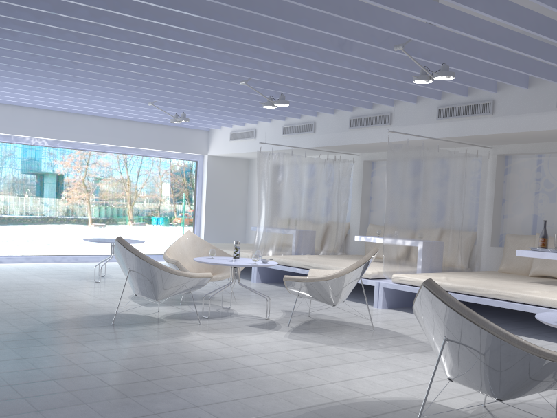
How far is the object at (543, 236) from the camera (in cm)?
632.2
